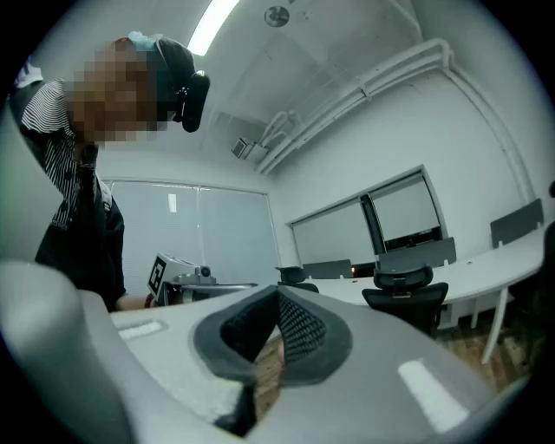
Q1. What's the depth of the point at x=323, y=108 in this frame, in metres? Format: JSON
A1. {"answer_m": 1.3}

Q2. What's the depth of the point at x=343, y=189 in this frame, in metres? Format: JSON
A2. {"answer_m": 1.6}

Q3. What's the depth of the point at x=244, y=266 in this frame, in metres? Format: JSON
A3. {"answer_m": 1.8}

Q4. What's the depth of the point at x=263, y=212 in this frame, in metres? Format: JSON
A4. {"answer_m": 2.2}

